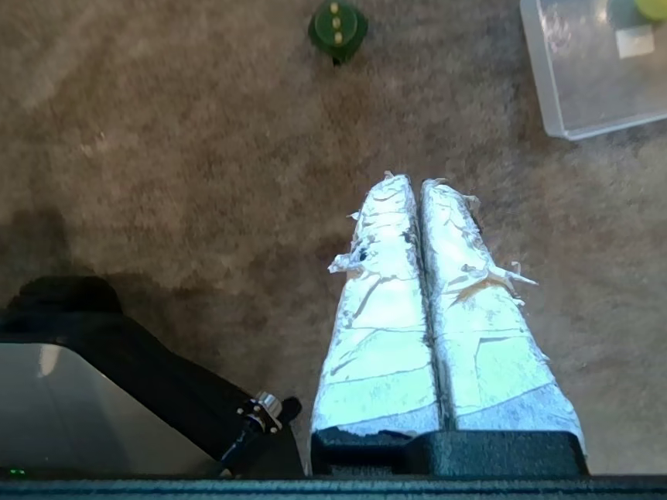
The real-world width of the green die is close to 2.3 inches.
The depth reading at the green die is 20.5 inches.
